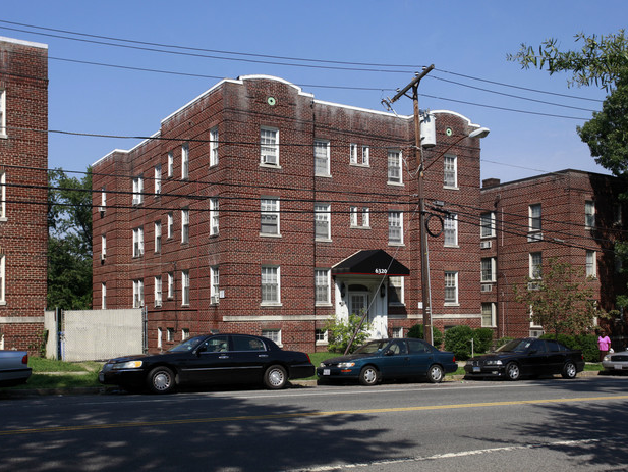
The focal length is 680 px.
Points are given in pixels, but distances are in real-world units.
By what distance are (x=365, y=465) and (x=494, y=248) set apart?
36.1 m

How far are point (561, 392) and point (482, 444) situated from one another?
8450mm

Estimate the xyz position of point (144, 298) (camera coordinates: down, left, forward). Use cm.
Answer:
(333, 912, 3666)

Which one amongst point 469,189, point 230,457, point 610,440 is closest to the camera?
point 230,457

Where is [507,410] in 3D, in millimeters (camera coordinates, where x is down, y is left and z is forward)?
(3315, -3684, 13056)

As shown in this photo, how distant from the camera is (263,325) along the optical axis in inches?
1106

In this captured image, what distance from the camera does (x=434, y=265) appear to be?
33071mm

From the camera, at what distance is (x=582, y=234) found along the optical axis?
124ft

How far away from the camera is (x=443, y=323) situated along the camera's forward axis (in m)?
33.2

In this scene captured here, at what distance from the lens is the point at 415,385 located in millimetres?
19817

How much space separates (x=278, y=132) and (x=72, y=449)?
859 inches

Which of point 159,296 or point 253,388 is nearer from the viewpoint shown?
point 253,388

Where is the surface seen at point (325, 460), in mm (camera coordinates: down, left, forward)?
(2660, -133, 8126)

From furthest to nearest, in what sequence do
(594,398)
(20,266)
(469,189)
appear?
(469,189)
(20,266)
(594,398)

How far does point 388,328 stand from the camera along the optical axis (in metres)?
31.6

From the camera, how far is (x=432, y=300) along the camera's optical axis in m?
32.9

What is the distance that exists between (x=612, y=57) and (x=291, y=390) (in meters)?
11.0

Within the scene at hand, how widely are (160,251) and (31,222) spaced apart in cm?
1183

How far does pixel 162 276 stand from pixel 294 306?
8637 mm

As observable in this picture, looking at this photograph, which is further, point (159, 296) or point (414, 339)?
point (159, 296)

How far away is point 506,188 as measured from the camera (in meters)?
41.3

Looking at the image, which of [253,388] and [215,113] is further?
[215,113]

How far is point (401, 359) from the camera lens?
20377 millimetres
